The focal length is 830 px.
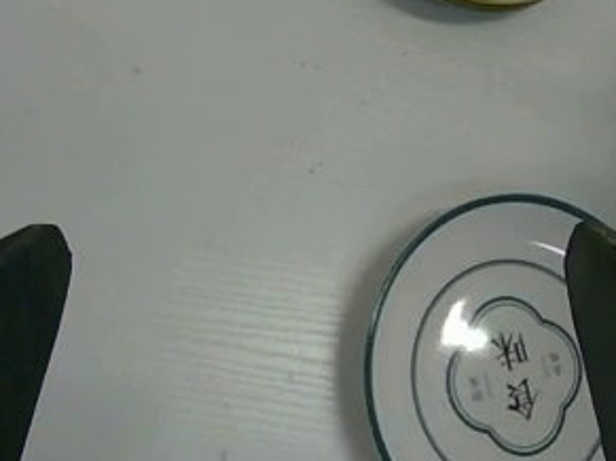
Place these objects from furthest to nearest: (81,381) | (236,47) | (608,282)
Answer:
(236,47) > (81,381) > (608,282)

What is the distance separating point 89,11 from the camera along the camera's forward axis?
40.6 centimetres

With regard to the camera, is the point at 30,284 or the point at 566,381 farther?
the point at 566,381

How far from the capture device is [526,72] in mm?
462

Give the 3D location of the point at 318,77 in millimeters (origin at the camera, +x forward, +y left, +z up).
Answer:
(429, -6, 81)

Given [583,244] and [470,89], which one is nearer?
[583,244]

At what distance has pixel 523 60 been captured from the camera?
1.521ft

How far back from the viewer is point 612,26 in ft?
1.593

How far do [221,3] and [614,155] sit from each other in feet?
0.782

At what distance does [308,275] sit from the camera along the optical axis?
1.335 ft

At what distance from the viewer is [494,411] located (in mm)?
416

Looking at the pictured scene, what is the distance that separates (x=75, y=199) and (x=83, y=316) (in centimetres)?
5.3

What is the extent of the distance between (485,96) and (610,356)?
344 millimetres

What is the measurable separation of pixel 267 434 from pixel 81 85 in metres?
0.186

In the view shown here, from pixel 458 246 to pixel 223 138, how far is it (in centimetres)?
13.2

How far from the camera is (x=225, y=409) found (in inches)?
15.17

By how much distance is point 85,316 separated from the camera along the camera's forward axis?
37.8 centimetres

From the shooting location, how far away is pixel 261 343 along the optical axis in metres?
0.395

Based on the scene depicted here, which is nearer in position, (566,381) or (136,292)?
(136,292)

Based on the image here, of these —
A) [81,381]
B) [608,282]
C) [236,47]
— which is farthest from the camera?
[236,47]

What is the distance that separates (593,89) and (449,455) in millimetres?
225

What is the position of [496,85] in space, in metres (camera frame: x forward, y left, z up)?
(0.456, -0.106, 0.082)

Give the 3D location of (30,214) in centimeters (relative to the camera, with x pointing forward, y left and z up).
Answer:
(38.1, 12.5, 0.8)
